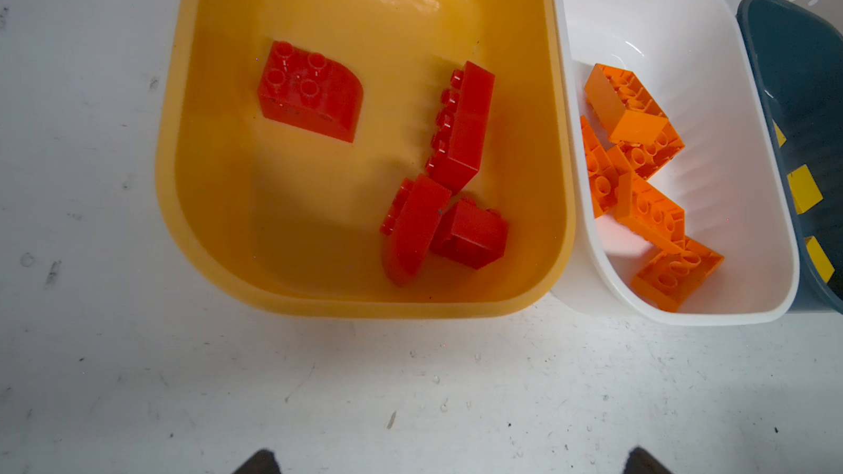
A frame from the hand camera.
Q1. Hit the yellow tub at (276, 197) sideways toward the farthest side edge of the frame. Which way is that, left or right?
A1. right

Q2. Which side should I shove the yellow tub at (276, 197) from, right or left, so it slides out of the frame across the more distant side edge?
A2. left

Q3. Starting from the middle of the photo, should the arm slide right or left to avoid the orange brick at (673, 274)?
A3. left

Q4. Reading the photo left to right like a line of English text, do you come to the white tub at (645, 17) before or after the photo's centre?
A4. after

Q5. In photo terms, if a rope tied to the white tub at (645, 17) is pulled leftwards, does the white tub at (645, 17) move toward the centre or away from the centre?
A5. toward the centre

